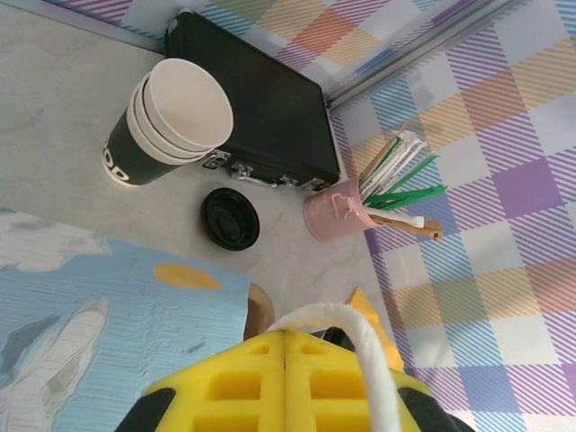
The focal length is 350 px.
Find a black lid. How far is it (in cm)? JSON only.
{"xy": [229, 216], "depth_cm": 49.2}
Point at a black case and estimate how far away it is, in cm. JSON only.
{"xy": [307, 166], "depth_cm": 55.9}
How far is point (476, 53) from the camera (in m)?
0.668
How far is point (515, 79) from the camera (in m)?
0.631
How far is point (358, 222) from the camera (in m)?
0.567
